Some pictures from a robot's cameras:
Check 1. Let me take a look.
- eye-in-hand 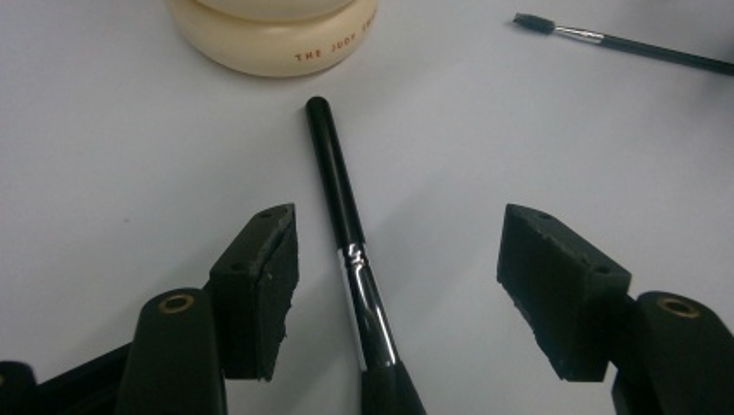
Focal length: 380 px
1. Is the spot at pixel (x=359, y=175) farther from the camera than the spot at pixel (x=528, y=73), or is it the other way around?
spot at pixel (x=528, y=73)
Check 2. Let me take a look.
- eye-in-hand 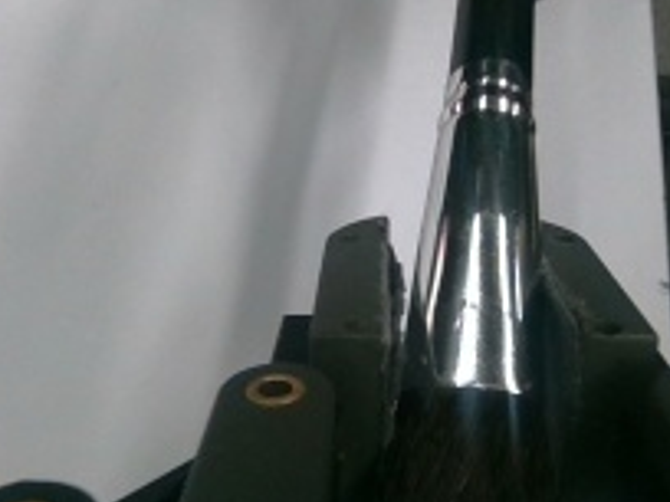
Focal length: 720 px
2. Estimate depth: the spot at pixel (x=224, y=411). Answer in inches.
2.8
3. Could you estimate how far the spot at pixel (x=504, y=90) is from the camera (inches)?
3.7
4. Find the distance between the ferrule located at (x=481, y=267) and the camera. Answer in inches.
3.5
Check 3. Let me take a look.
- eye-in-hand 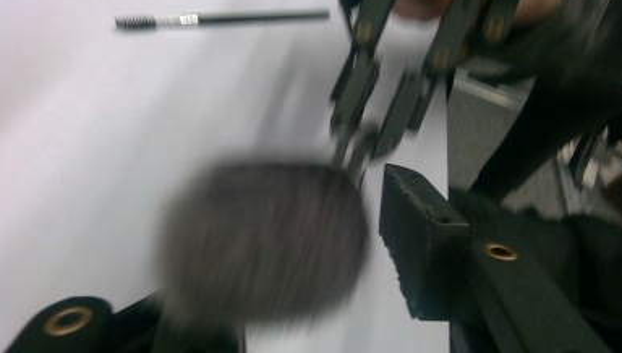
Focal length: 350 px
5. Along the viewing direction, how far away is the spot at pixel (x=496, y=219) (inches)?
13.4
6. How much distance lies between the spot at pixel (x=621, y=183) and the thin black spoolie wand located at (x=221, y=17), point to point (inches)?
54.2
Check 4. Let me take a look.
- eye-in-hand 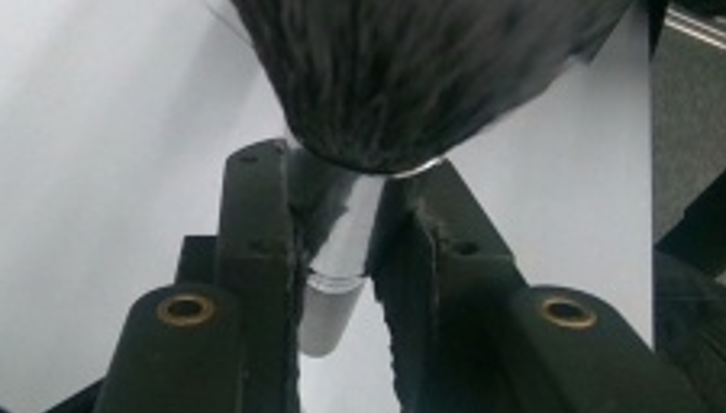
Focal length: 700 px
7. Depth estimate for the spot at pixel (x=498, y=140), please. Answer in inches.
10.5
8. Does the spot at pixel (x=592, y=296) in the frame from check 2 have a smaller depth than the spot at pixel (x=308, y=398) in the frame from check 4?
yes
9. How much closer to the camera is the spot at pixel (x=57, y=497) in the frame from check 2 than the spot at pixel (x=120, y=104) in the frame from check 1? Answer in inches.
4.2
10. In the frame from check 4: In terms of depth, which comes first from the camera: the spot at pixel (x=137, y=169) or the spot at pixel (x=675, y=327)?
spot at pixel (x=137, y=169)
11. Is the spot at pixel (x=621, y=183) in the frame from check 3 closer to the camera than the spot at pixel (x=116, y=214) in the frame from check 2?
no
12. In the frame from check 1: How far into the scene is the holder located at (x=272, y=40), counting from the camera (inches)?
6.3
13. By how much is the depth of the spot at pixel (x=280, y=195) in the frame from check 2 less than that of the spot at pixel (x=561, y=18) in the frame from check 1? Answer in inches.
1.9
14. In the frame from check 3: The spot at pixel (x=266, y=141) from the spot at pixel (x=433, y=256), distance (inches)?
6.6
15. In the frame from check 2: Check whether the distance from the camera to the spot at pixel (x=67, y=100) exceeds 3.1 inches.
yes
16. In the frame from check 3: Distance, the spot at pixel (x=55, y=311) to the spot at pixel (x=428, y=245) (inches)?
2.8
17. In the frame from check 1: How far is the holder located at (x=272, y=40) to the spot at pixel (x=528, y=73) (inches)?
5.6
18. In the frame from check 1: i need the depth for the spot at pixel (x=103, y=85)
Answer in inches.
6.8
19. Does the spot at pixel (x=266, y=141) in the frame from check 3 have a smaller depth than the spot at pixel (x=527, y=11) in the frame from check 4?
no
